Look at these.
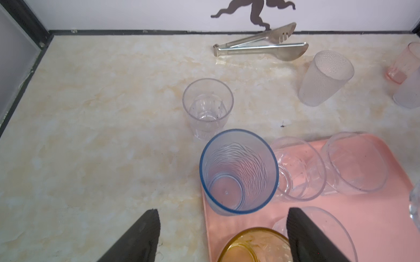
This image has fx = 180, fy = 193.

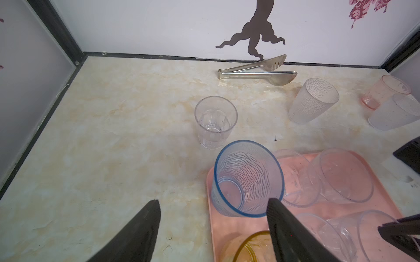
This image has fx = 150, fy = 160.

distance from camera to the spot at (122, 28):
45.1 centimeters
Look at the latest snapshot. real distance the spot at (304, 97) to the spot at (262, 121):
10.8 centimeters
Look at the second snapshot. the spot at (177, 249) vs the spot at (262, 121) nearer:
the spot at (177, 249)
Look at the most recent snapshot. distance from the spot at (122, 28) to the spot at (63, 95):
24.6 centimeters
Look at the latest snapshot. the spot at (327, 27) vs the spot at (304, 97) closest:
the spot at (304, 97)
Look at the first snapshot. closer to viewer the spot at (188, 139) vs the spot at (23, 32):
the spot at (188, 139)
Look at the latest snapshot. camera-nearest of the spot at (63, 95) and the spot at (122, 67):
the spot at (63, 95)
